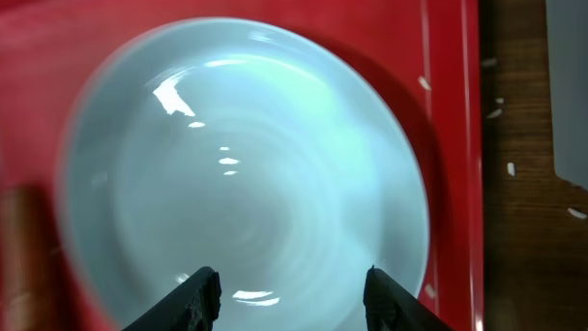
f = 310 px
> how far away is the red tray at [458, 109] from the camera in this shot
0.132 m
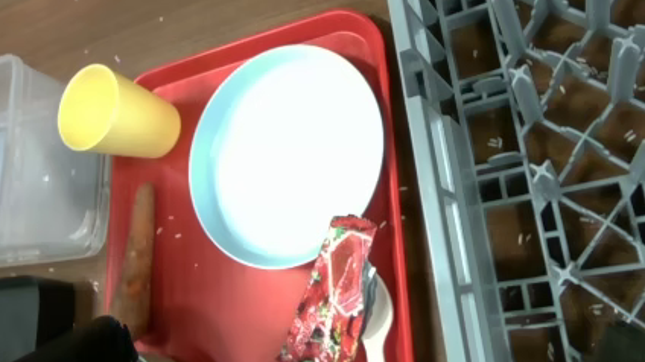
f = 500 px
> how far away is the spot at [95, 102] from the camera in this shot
0.449 m
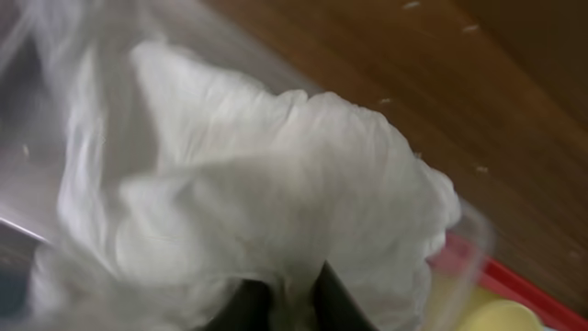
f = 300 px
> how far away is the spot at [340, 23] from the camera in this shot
0.247 m
